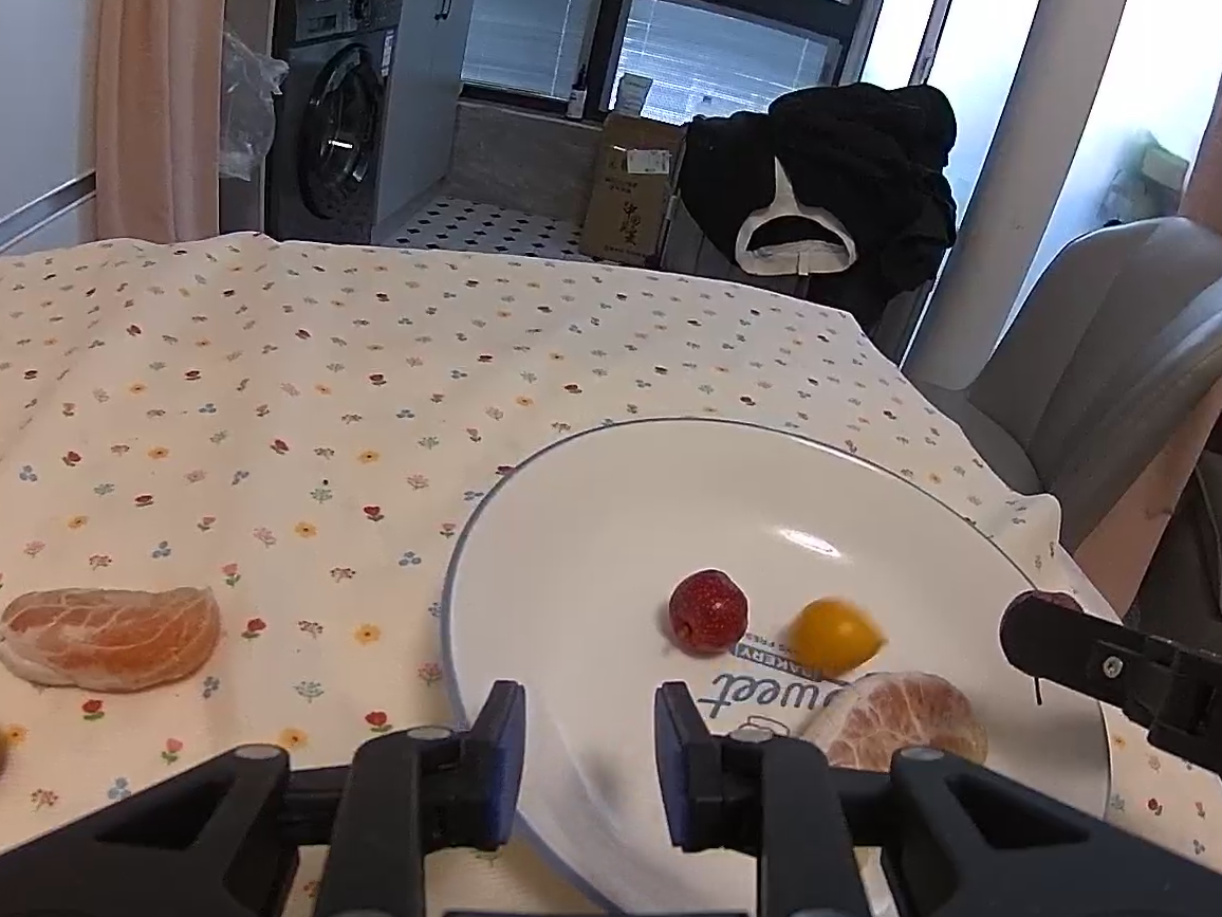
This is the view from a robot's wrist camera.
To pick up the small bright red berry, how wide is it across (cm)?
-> 2.5 centimetres
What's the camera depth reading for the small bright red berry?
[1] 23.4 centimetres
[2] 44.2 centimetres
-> [1]
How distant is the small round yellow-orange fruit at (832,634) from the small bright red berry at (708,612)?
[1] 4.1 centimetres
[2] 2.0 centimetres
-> [1]
